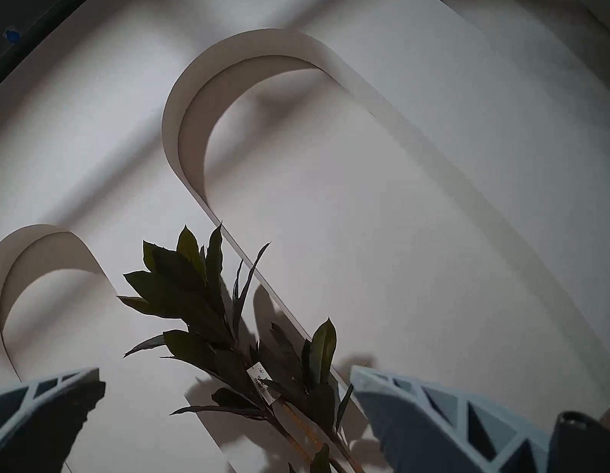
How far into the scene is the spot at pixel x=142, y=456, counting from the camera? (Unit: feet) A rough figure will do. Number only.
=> 5
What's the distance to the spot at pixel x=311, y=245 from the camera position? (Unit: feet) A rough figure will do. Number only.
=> 5
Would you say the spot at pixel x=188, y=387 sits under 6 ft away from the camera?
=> Yep.
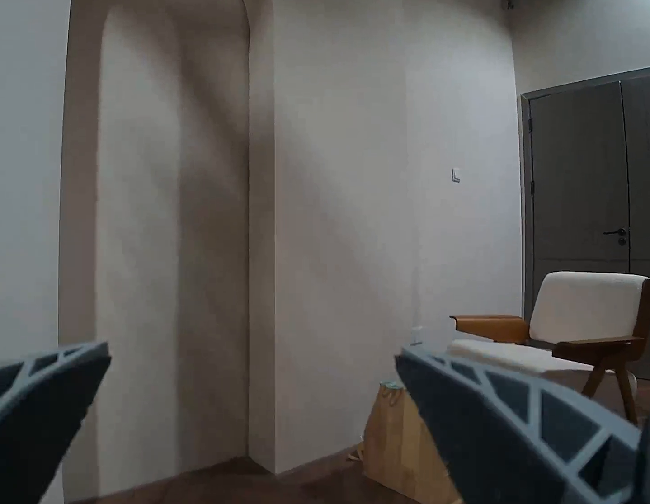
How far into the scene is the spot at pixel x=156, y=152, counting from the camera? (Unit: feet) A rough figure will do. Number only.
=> 5
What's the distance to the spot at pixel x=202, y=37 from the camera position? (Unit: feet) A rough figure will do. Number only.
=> 6
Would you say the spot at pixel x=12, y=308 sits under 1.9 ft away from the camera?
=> Nope.
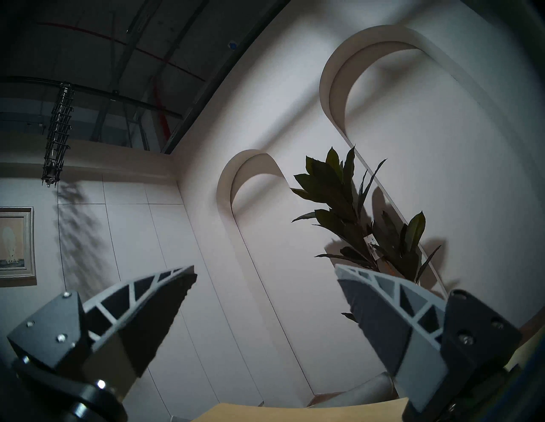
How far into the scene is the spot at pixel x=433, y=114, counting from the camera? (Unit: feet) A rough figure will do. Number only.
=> 4
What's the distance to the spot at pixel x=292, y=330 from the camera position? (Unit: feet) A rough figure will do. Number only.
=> 6
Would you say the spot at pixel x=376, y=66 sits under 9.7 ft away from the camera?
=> Yep.
